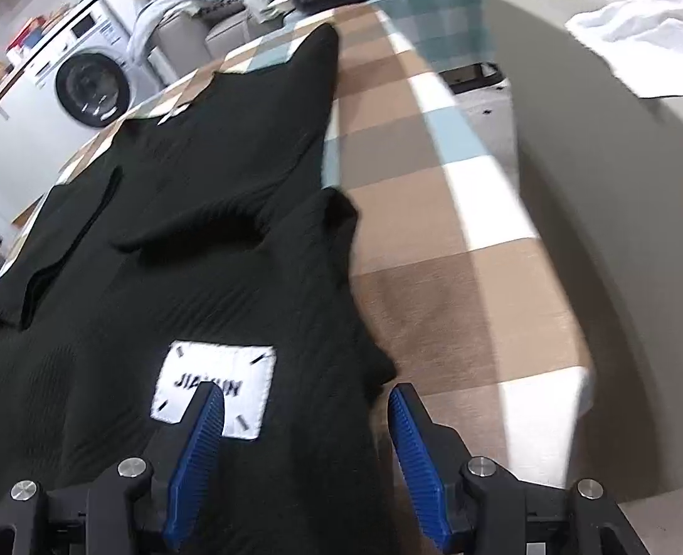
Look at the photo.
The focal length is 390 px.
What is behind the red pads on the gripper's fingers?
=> The pads on the gripper's fingers are blue, not red, and they are mounted on black finger parts.
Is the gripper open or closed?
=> The gripper is open, with a gap between its two fingers.
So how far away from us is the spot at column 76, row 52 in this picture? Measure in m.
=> 1.543
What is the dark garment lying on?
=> A checked cloth
